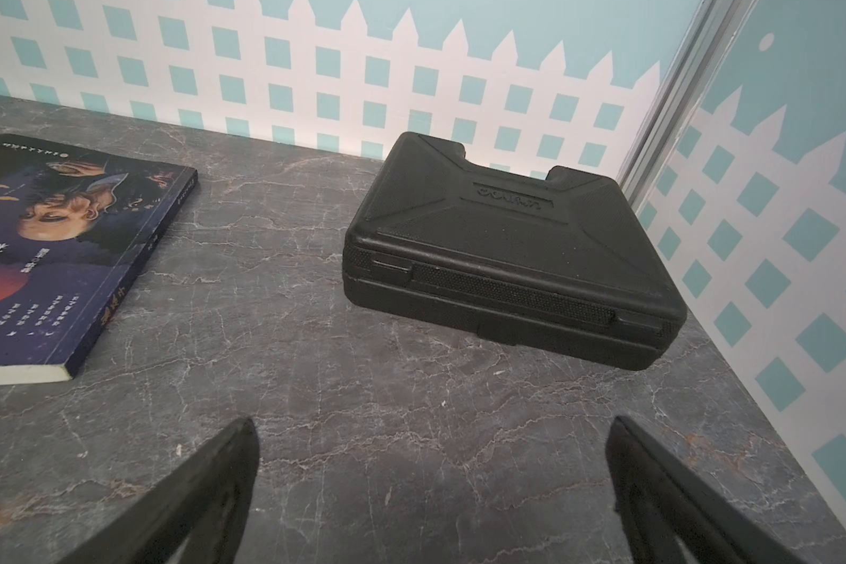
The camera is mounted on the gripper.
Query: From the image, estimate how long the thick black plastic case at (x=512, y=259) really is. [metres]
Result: The real-world length of the thick black plastic case at (x=512, y=259) comes to approximately 0.225 m.
